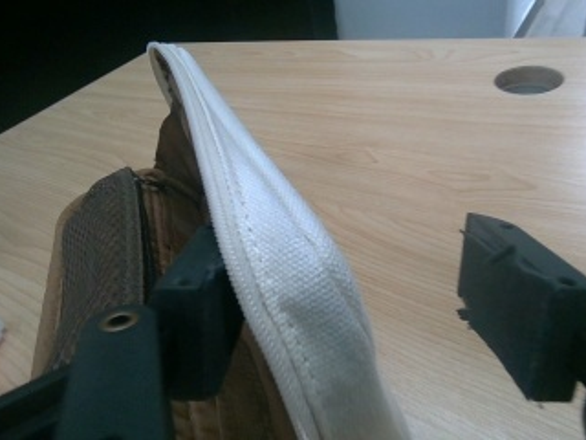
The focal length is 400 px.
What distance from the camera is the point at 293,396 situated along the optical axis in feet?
0.213

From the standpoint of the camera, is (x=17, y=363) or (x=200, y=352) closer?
(x=200, y=352)

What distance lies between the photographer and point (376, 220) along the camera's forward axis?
23.0 cm

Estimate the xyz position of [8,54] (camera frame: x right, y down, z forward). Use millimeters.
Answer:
(-485, -284, 710)

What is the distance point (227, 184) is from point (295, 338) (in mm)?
32

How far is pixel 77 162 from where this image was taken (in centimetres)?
39.6

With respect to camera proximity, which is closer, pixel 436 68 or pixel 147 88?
pixel 436 68

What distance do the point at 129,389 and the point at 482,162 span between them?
0.246m

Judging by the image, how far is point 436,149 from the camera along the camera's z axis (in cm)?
26.7

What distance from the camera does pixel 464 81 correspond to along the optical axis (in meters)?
0.326

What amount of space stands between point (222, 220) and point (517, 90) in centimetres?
31.6

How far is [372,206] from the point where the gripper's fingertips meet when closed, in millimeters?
134

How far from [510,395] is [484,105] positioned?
22.3cm

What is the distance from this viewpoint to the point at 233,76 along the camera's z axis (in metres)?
0.468

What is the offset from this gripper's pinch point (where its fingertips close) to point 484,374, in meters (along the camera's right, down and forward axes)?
(0.059, 0.055, 0.040)

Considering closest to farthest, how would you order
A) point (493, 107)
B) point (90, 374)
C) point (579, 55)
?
point (90, 374) → point (493, 107) → point (579, 55)

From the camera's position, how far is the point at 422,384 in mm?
156

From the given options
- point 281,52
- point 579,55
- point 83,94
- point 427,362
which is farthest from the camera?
point 83,94

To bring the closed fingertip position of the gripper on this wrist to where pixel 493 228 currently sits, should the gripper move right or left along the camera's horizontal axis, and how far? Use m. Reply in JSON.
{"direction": "right", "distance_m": 0.028}

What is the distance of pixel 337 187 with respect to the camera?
0.262 meters

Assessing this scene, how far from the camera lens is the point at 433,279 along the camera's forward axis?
0.624 ft

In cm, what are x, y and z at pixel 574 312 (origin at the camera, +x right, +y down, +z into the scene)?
(4.8, 1.6, 6.4)

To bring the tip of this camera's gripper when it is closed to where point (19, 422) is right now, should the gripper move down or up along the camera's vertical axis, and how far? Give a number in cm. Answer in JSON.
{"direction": "down", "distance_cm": 2.4}

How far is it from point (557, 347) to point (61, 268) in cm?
20.9

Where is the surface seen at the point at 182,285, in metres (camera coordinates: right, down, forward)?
(-0.019, 0.011, 0.071)

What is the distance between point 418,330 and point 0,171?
1.461 feet

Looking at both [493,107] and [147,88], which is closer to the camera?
[493,107]
